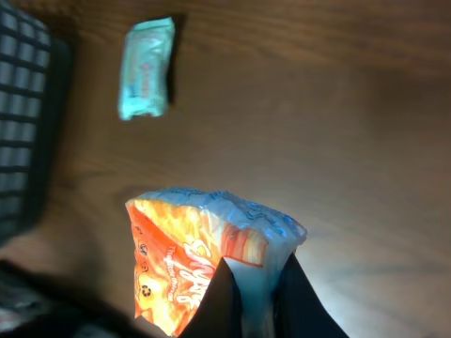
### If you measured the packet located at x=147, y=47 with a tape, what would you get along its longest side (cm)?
My estimate is 11.7cm.

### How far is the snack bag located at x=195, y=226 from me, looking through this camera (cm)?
It's about 9.7cm away.

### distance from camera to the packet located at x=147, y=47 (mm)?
About 376mm.

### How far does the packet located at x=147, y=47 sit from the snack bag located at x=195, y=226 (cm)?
Estimated: 34.4cm.

